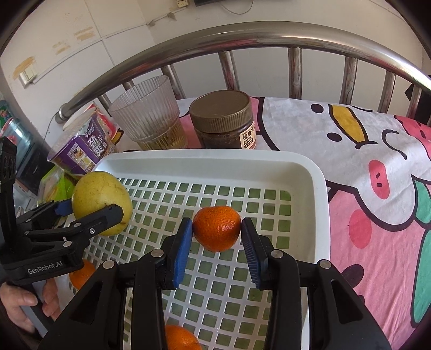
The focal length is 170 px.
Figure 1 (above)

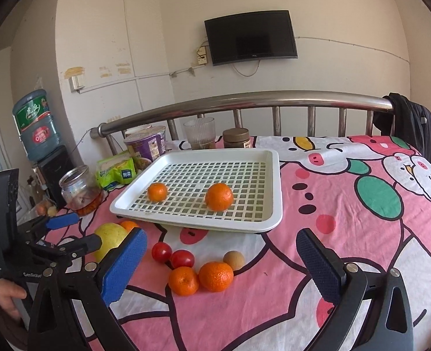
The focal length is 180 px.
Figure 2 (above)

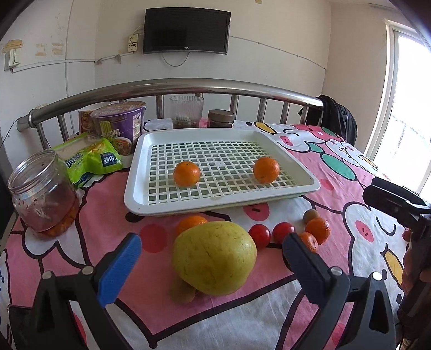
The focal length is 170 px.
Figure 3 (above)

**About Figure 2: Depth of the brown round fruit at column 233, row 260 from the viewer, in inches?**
The camera is 7.8 inches from the brown round fruit at column 233, row 260.

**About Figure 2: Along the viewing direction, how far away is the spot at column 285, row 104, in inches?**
Around 21.7 inches.

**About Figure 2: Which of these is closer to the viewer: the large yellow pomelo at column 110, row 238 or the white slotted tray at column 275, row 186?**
The large yellow pomelo, it seems.

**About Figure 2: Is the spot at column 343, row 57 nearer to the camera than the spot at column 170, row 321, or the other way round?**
Closer: the spot at column 170, row 321

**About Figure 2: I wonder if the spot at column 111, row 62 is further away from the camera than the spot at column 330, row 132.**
No.

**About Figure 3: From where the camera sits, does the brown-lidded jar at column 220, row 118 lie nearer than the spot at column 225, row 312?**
No.

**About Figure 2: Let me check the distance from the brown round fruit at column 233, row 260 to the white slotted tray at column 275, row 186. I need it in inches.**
Just about 5.6 inches.

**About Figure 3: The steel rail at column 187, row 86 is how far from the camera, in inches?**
Maybe 21.0 inches.

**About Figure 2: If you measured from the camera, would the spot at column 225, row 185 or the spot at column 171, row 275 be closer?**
The spot at column 171, row 275 is closer to the camera.

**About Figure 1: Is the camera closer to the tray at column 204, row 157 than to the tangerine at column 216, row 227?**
No.

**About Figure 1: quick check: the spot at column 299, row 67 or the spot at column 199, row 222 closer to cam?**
That's the spot at column 199, row 222.

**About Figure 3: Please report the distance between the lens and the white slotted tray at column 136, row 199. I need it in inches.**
7.9 inches or so.

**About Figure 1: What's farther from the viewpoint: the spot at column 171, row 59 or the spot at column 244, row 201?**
The more distant is the spot at column 171, row 59.

